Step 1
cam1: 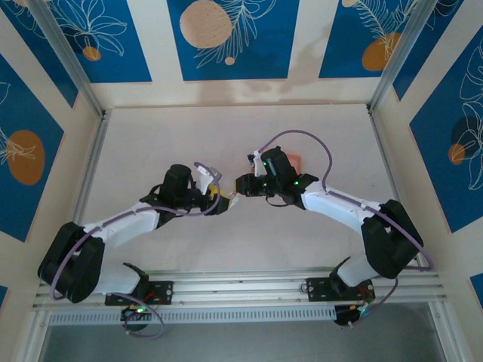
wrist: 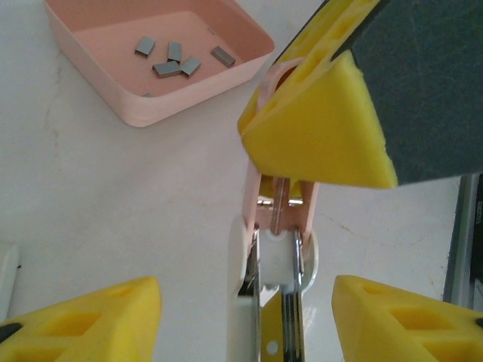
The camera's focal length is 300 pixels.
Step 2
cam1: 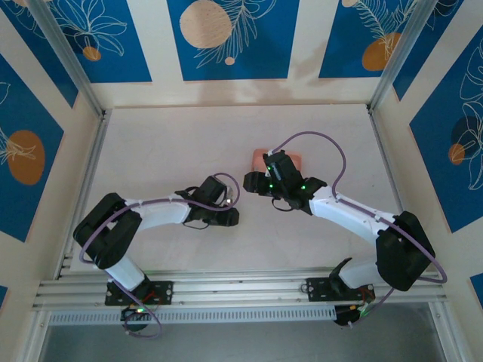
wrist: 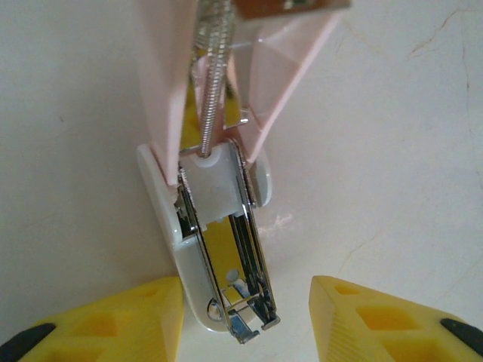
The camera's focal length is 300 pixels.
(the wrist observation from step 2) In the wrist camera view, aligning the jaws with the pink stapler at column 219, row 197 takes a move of 7 millimeters to the left and 37 millimeters up.
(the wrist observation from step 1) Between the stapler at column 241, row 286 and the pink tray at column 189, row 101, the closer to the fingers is the stapler.
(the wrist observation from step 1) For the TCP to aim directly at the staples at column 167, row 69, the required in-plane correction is 74 millimeters to the left and 45 millimeters up.
